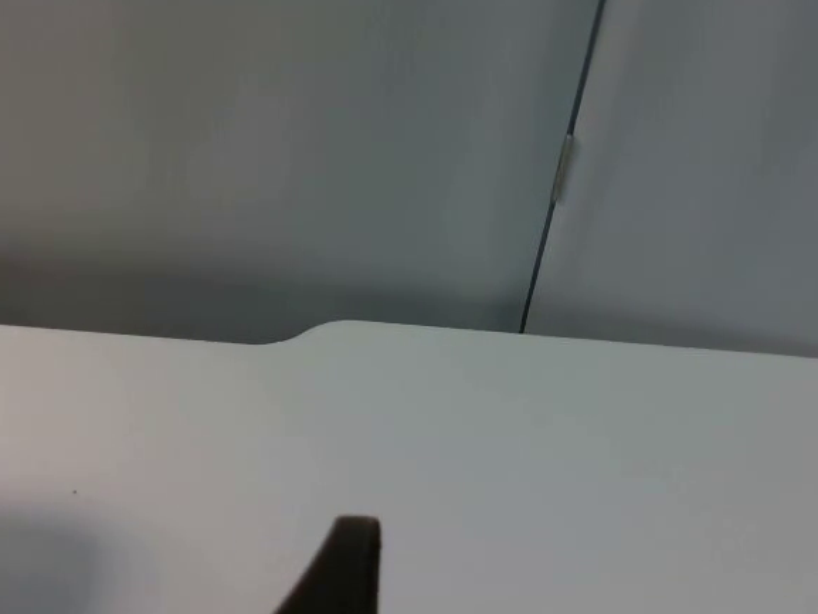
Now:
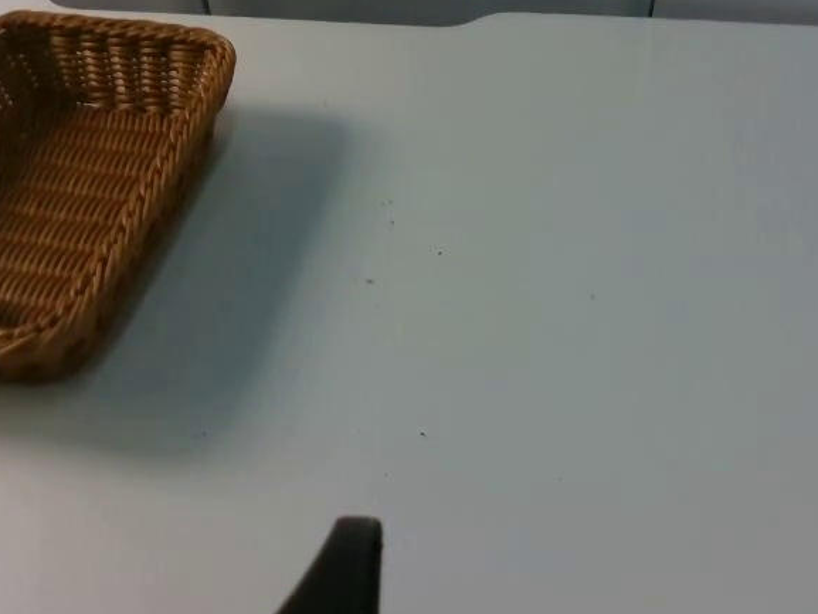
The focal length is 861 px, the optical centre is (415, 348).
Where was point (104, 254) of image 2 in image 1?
out of view
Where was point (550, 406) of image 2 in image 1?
out of view
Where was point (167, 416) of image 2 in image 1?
out of view
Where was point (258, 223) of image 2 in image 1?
out of view
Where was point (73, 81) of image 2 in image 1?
out of view
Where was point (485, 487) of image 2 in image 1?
out of view
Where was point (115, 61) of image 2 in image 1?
out of view
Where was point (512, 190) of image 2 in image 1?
out of view
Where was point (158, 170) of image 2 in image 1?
out of view
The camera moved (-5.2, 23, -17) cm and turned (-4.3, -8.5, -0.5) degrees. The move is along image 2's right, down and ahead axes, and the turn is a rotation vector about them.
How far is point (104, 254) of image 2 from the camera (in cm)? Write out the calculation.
Match in image 1: out of view, so can't triangulate
Depth by eye ≈ 47.0 cm
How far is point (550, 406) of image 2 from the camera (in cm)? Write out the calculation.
Match in image 1: out of view, so can't triangulate
Depth by eye ≈ 46.4 cm
